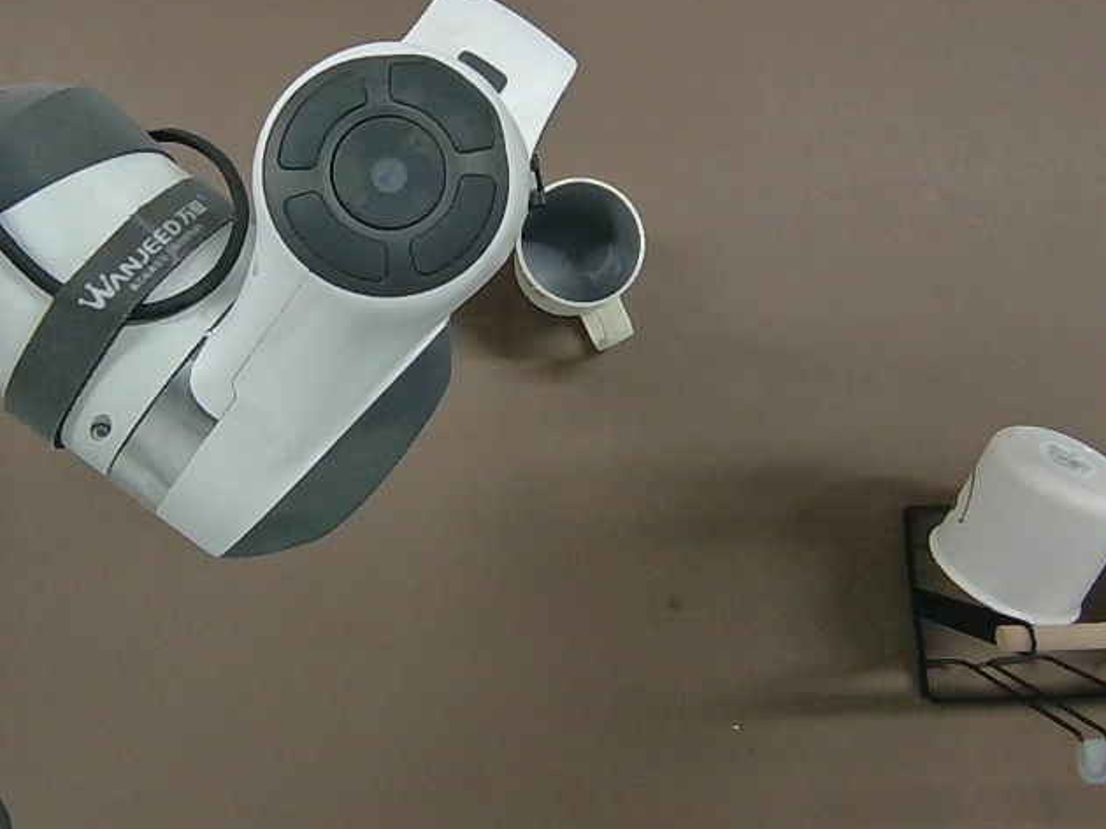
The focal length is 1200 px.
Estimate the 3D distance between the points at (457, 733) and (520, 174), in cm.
57.9
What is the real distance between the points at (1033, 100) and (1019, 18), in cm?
6.2
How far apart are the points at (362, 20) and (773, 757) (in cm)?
59.2
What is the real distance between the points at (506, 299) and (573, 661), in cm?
25.5
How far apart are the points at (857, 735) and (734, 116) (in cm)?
43.9
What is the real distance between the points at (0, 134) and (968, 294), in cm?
70.4
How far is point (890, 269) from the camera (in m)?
0.857
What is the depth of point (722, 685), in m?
0.828
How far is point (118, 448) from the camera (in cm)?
37.3
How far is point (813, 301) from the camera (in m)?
0.853
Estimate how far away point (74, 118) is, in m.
0.377
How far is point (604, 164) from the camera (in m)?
0.872
